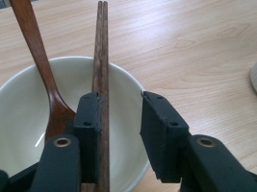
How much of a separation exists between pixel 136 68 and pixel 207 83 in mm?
85

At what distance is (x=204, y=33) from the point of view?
314mm

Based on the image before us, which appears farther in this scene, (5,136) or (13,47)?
(13,47)

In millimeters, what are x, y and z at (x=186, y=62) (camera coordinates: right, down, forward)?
(72, -43, 278)

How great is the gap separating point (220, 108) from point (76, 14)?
239mm

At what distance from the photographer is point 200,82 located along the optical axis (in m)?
0.260

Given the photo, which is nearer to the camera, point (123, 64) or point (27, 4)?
point (27, 4)

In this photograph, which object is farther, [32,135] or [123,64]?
[123,64]

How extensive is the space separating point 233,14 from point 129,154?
29.2 cm

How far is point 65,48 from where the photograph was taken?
273 mm

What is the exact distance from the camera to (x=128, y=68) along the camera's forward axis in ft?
0.860

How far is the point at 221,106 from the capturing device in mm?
243

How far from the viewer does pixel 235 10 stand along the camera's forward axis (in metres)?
0.352

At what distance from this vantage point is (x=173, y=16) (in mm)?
332

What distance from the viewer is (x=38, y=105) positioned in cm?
17.4

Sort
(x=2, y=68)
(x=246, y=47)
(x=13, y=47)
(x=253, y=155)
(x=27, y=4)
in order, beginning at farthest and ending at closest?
1. (x=246, y=47)
2. (x=13, y=47)
3. (x=2, y=68)
4. (x=253, y=155)
5. (x=27, y=4)

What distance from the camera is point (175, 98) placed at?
243 millimetres

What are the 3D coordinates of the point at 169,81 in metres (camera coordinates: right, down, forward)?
(0.048, -0.018, 0.257)

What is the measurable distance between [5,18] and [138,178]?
0.311m

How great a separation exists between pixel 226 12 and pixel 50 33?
27.3cm

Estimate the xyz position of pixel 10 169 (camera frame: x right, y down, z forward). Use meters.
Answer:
(-0.085, 0.053, 0.140)

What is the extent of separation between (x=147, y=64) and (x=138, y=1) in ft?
0.465

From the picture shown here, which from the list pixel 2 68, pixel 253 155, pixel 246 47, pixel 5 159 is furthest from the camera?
pixel 246 47
